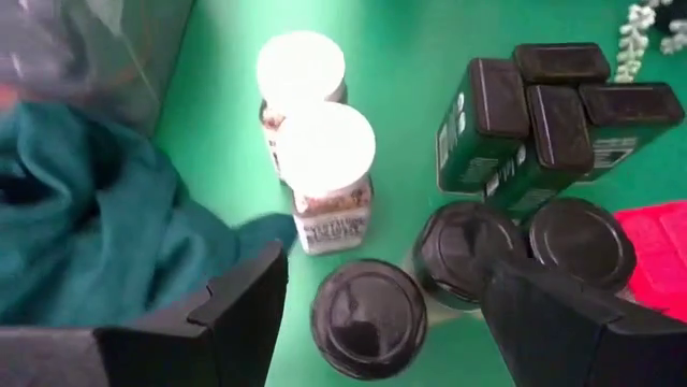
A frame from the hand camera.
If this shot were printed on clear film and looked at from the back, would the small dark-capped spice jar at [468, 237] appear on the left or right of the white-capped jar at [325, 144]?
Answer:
left
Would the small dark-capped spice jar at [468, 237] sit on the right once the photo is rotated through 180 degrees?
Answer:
no
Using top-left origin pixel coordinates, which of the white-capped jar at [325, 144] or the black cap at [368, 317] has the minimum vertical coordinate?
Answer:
the white-capped jar
